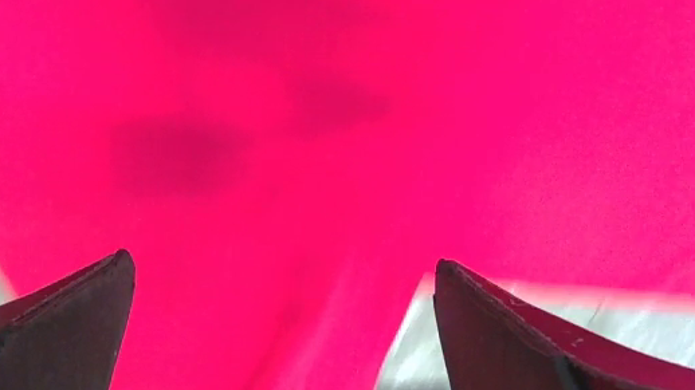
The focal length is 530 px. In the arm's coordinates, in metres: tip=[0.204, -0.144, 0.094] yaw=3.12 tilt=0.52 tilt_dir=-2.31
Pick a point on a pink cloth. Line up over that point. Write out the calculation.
Pink cloth: at (297, 91)
Where the gripper would land: (219, 156)
Error right in the image ≈ 0.033 m
Error up in the image ≈ 0.025 m
Image right, in the arm's axes = (cos(yaw), sin(yaw)) = (cos(3.12), sin(3.12)) = (-1.000, 0.022)
Image up, in the arm's axes = (-sin(yaw), cos(yaw)) = (-0.022, -1.000)
Move = error right × image right + error up × image up = 0.033 × (-1.000, 0.022) + 0.025 × (-0.022, -1.000) = (-0.034, -0.024) m
New position = tip + move = (0.204, -0.144) + (-0.034, -0.024) = (0.170, -0.168) m
Distance to move = √((-0.034)² + (-0.024)²) = 0.042 m
Lined up to begin with (within 0.02 m)? 0.042 ≥ 0.02, so no
